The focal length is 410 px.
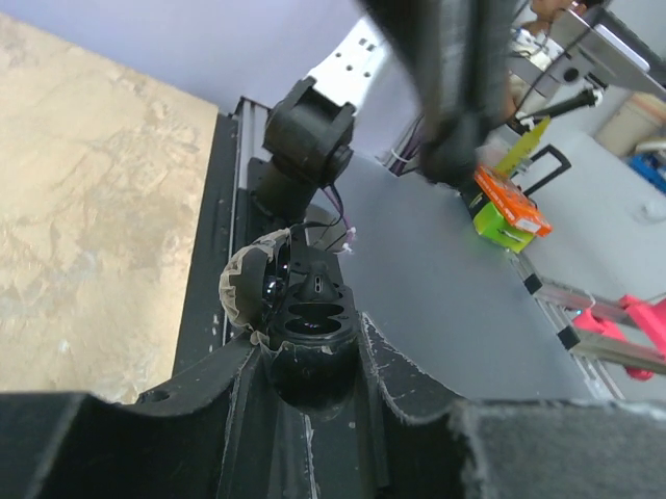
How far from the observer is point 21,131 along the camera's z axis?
1.259ft

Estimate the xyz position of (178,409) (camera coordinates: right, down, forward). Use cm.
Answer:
(-2.4, 2.4, 6.1)

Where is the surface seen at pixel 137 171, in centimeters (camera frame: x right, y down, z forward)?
(-21.4, -8.7, 42.8)

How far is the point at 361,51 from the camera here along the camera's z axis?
39.7cm

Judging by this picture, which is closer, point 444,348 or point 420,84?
point 420,84

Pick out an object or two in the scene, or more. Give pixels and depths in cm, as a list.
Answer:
- open black case (304,313): 12.6 cm

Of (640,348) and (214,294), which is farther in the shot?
(640,348)

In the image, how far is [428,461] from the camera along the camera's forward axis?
3.8 cm

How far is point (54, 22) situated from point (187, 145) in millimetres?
282

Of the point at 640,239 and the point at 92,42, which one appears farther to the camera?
the point at 640,239

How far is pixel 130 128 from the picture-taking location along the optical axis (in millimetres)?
475

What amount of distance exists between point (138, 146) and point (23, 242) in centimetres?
19.2

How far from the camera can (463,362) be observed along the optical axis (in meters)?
0.463

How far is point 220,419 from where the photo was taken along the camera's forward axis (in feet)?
0.205

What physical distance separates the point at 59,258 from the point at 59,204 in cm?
6.4

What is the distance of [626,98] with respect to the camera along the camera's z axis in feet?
7.858

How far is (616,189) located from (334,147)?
2.461m

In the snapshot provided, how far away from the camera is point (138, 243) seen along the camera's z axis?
0.359 metres
